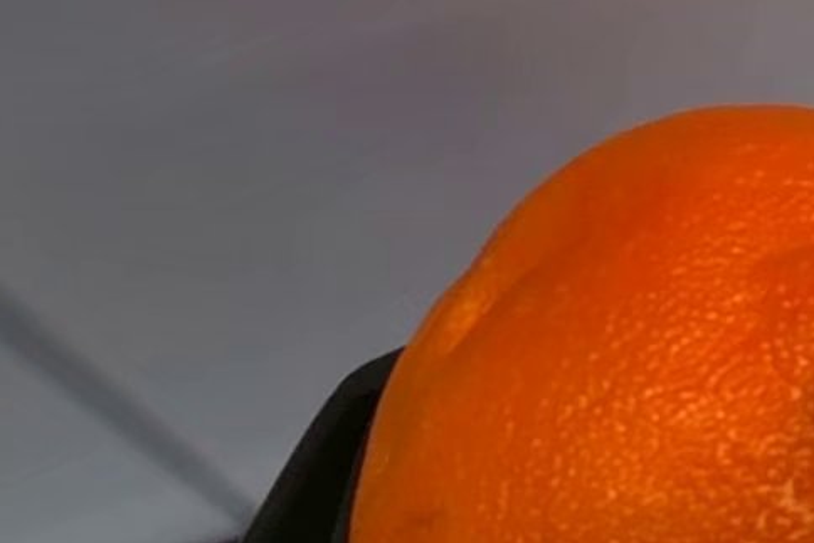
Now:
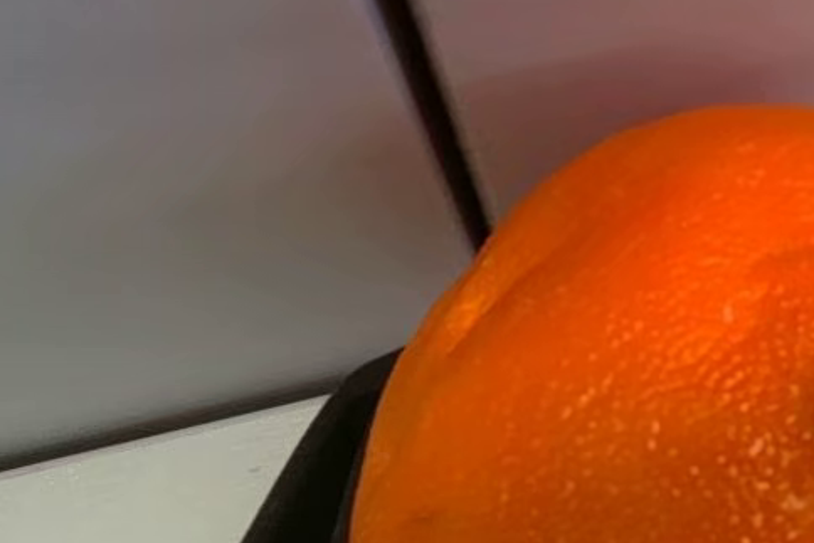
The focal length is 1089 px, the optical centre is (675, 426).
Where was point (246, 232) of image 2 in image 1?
[46, 493]
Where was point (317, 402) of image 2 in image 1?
out of view
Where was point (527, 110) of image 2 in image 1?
[201, 410]
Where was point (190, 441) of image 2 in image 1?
out of view
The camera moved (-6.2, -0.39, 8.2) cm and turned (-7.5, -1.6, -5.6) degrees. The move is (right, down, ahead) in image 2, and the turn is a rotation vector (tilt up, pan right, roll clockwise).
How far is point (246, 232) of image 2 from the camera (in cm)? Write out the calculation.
In image 1: (46, 493)
Lens distortion: small
Without the rotation = (46, 493) rotated by (7.5, 1.6, 5.6) degrees = (87, 291)
Shift in x = 87 - 246 = -159 px
Pixels from centre = 87 - 675 = -588 px
Depth = (focal length * move right - pixels from centre * move ahead) / shift = (1089 * (-6.2) - (-588) * 8.2) / (-159) = (-6751.8 - (-4821.6)) / (-159) = -1930.2 / (-159) = 12.1 cm
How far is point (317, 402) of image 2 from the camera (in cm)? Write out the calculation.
In image 1: out of view, so can't triangulate
Depth by eye ~ 15.8 cm
